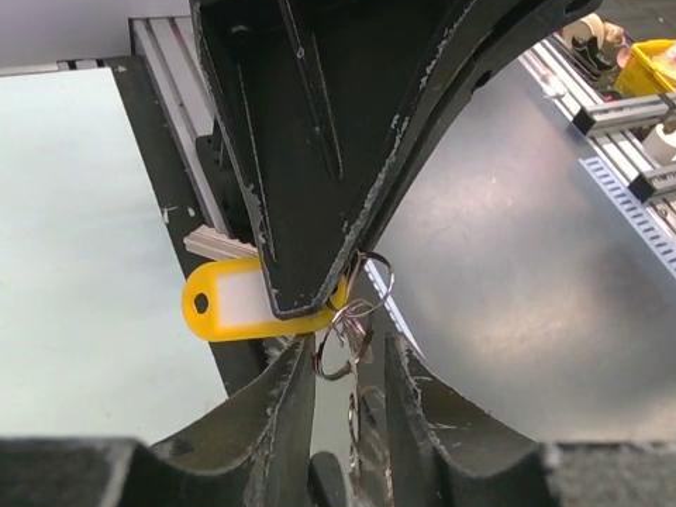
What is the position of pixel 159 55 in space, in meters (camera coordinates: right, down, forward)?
(-0.204, -0.227, 0.646)

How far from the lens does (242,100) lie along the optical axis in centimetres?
14.1

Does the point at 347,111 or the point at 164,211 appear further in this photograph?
the point at 164,211

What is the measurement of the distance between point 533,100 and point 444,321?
1.332 ft

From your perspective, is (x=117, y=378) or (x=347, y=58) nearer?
(x=347, y=58)

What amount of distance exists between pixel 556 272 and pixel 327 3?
0.505 m

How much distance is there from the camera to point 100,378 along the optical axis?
0.418 meters

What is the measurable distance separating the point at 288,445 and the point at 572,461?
0.066 m

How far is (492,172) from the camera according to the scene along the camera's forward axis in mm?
648

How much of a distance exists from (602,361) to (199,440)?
0.525 meters

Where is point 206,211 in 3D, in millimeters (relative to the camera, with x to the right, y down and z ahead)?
(-125, -39, 529)

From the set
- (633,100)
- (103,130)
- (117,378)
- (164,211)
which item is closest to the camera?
(117,378)

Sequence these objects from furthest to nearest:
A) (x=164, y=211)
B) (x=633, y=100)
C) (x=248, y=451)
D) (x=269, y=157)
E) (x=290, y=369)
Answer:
(x=633, y=100), (x=164, y=211), (x=269, y=157), (x=290, y=369), (x=248, y=451)

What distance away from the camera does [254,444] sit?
0.076 meters

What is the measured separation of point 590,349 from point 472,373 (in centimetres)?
13.4

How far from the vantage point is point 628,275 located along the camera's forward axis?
595 millimetres

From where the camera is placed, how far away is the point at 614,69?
94.95 inches

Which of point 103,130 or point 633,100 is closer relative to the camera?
point 103,130

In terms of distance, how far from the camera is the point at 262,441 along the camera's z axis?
0.254 feet

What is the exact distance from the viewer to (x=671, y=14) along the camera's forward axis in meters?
3.105

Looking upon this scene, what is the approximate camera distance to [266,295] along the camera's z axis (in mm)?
145

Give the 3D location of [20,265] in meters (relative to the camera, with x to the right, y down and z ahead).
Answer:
(-0.263, 0.010, 0.461)

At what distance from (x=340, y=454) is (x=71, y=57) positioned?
559mm
